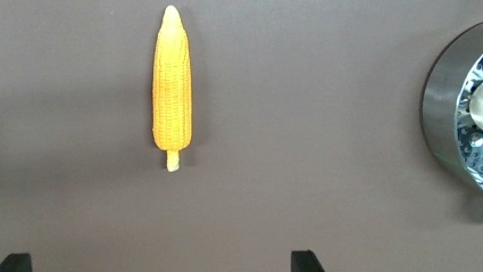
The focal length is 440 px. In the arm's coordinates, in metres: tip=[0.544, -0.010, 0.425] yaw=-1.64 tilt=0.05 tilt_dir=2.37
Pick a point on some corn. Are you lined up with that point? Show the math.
Corn: pixel (173, 91)
Going straight down, the gripper lands at: (190, 98)
Error right in the image: about -0.021 m
Error up in the image: about 0.010 m
Image right, in the arm's axes = (cos(yaw), sin(yaw)) = (cos(-1.64), sin(-1.64)) = (-0.069, -0.998)
Image up, in the arm's axes = (-sin(yaw), cos(yaw)) = (0.998, -0.069)
Move = error right * image right + error up * image up = -0.021 * (-0.069, -0.998) + 0.010 * (0.998, -0.069) = (0.011, 0.020) m
New position = tip + move = (0.544, -0.010) + (0.011, 0.020) = (0.555, 0.010) m
Distance to move = sqrt(0.011^2 + 0.020^2) = 0.023 m
Lined up (within 0.02 m)? 0.023 >= 0.02, so no
